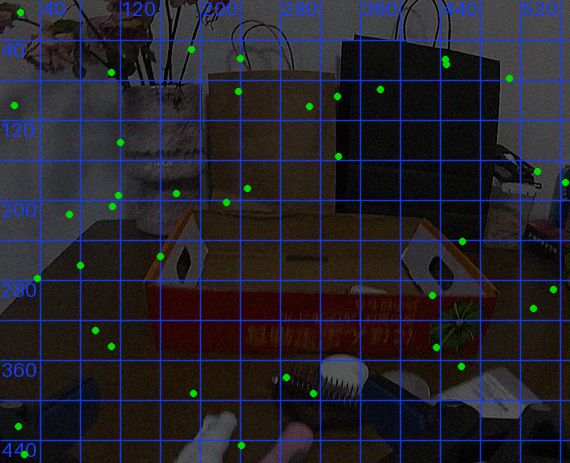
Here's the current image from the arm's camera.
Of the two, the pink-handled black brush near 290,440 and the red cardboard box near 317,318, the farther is the red cardboard box.
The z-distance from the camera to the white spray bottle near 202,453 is 8.6 inches.
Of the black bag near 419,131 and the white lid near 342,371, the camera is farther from the black bag.
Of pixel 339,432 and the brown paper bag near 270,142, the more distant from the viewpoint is the brown paper bag near 270,142.
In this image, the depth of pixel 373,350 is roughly 14.3 inches.
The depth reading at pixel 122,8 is 17.0 inches.
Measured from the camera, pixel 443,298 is 13.6 inches away.
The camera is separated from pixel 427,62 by 22.4 inches.
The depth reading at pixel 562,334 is 16.4 inches.
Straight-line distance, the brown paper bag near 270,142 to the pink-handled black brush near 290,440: 19.2 inches.
